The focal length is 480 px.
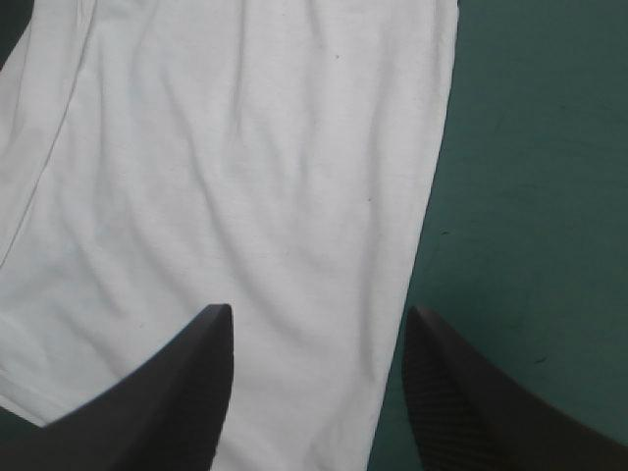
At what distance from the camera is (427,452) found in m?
0.102

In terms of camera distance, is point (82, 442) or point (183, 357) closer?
point (82, 442)

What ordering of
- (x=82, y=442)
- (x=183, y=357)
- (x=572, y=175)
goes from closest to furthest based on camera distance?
(x=82, y=442), (x=183, y=357), (x=572, y=175)

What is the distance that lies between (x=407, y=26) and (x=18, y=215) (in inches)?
13.30

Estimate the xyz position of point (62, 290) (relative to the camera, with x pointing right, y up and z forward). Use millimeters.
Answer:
(-193, -60, 376)

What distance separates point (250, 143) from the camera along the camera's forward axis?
358 mm

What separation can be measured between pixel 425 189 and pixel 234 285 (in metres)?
0.146

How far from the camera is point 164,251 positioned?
0.361 m

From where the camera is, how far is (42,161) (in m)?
0.403

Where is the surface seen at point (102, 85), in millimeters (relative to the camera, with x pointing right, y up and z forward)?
(-174, 105, 403)

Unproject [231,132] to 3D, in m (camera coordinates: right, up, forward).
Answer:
(-0.061, 0.060, 0.363)

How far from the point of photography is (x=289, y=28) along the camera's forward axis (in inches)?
13.82

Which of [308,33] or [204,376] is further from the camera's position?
[308,33]

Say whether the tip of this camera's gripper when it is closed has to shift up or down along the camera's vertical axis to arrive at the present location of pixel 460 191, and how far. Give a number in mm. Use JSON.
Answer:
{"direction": "up", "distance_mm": 46}

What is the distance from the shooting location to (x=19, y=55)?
1.403ft

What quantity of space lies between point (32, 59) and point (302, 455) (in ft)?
1.271

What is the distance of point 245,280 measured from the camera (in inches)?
13.32

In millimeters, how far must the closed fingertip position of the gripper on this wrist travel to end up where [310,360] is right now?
201

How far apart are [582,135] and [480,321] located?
0.423ft

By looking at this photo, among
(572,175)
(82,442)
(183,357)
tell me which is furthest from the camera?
(572,175)

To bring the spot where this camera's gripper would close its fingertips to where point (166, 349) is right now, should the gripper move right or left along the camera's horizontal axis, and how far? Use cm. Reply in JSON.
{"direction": "left", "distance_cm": 3.0}

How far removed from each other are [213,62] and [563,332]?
30.3 centimetres

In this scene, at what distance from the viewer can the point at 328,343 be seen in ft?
1.022

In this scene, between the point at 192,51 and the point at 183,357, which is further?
the point at 192,51

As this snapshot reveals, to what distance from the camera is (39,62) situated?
420 mm

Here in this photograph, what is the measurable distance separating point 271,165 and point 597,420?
0.828 feet

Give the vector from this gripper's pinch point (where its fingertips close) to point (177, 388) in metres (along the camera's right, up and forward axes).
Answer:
(-0.024, 0.003, -0.041)
